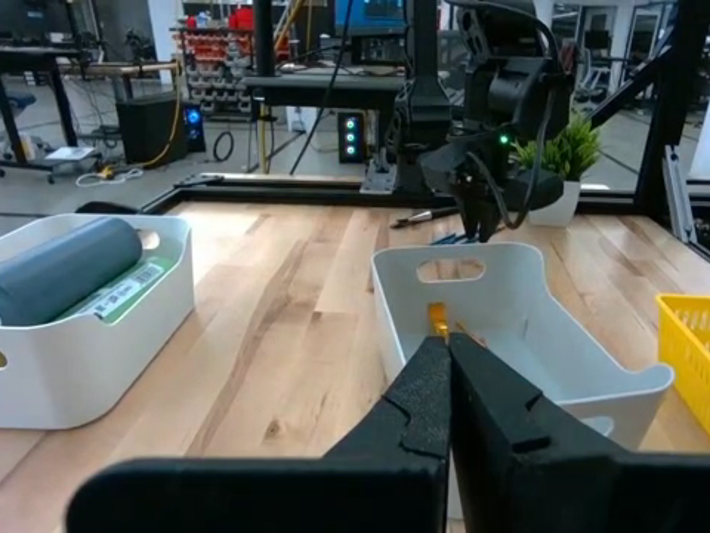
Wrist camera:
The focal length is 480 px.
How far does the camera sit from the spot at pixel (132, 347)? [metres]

0.360 metres

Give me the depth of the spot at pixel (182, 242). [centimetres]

44.5 centimetres

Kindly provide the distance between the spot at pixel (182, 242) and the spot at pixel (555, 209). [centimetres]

47.1 centimetres

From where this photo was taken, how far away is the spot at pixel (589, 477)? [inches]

1.4 inches

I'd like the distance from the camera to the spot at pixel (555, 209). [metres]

0.633 metres

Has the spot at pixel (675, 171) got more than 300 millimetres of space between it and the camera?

Yes

